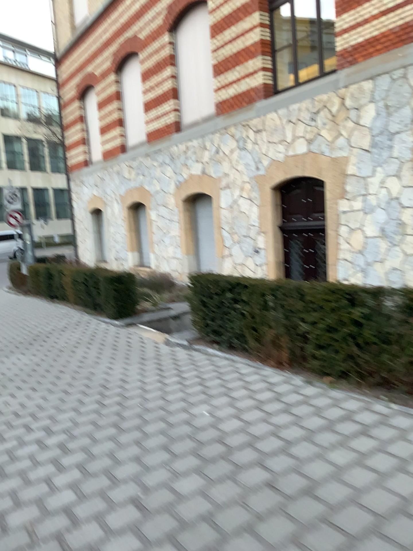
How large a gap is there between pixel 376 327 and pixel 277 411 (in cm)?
101

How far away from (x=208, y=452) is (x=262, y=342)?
1.84 metres

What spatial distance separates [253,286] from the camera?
463 centimetres

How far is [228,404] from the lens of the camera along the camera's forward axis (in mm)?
3543

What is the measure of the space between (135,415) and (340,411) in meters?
1.54

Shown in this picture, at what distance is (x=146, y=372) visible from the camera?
15.2ft

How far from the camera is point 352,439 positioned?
111 inches

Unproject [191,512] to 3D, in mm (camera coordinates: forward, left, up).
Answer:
(2287, 71, -1215)

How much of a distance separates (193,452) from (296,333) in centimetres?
168

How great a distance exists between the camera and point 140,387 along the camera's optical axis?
13.8 feet

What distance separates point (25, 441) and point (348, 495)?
2.31 metres

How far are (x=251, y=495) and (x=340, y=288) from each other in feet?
6.43

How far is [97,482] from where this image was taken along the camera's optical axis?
2.64 meters

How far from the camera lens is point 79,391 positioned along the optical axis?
14.5 feet

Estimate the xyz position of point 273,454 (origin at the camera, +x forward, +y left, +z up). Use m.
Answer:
(2.72, -0.40, -1.10)

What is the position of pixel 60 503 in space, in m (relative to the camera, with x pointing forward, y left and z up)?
(2.47, 0.79, -1.27)

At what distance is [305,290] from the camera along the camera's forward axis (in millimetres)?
4039

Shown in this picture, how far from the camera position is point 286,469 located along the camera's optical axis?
100 inches
